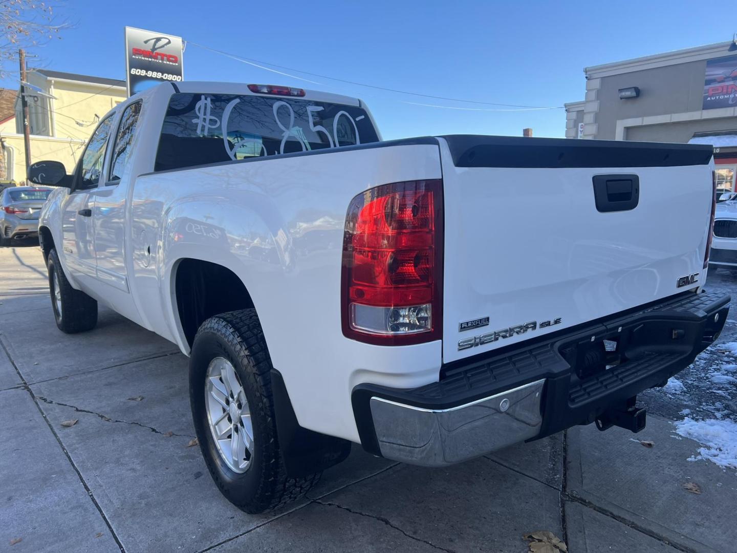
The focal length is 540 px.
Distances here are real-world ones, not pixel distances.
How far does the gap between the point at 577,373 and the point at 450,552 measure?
0.95 m

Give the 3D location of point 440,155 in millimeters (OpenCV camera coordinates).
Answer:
(236, -396, 1781)

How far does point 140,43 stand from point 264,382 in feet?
74.5

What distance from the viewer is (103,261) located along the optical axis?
3998mm

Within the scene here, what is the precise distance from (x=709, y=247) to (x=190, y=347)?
3043mm

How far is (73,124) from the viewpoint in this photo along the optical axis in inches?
1416

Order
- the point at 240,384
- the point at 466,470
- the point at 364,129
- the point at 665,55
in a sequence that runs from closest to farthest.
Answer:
1. the point at 240,384
2. the point at 466,470
3. the point at 364,129
4. the point at 665,55

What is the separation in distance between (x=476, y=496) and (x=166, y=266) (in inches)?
80.5

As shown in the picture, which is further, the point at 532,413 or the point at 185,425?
the point at 185,425

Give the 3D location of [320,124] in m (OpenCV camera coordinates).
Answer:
(-0.37, -1.18, 4.21)

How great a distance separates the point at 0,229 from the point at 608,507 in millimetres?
15843

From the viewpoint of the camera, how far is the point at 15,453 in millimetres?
3213

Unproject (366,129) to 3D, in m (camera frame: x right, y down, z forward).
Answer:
(-0.02, -1.24, 4.59)

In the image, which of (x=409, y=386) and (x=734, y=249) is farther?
(x=734, y=249)

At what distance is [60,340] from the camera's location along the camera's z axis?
5570mm

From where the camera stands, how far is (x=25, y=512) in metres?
2.66

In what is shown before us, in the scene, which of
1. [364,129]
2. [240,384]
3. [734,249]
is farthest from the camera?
[734,249]

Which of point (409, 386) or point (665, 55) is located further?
point (665, 55)

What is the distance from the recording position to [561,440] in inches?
135

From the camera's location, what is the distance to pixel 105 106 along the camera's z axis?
121 ft

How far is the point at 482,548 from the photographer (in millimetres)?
2396

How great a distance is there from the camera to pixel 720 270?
9688 mm

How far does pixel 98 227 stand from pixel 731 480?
435 centimetres
